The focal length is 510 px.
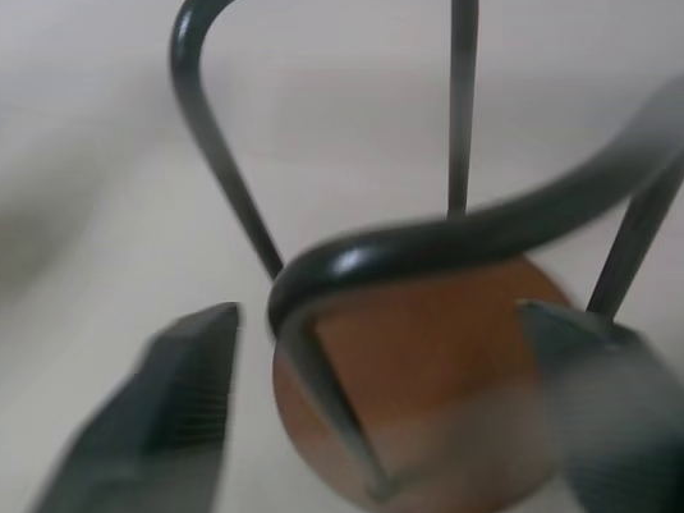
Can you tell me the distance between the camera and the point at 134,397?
0.07 m

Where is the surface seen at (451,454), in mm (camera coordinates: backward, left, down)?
(-159, -35, 63)

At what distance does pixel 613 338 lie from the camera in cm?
7.8

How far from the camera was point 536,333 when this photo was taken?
0.10 m

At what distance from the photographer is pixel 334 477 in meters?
0.15

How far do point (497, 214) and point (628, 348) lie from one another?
0.107ft

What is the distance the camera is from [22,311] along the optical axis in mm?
230

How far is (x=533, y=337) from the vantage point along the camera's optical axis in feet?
0.34

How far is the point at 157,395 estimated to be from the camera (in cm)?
6.5

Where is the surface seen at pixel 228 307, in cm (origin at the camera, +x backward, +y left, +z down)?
(-10.1, 2.3, 1.0)

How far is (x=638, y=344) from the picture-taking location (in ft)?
0.25

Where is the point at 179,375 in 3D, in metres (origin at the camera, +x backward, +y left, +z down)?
(-0.069, 0.023, 0.017)

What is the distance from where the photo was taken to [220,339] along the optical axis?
0.09m
